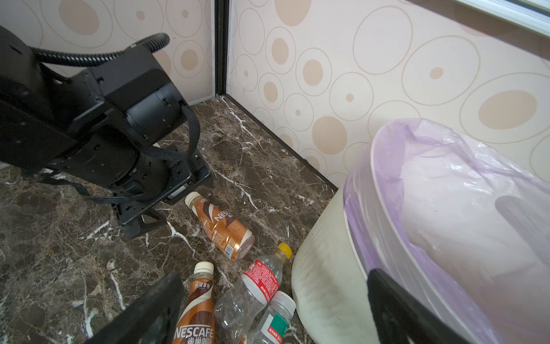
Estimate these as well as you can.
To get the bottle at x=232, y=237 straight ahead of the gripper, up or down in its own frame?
The gripper should go down.

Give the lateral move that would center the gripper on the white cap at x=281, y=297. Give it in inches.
Maybe 0.5 in right.

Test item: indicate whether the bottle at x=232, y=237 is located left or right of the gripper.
I'm going with left.

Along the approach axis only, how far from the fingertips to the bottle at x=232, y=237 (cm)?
Still 19.3 cm.

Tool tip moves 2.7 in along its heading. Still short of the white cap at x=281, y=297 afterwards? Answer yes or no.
yes

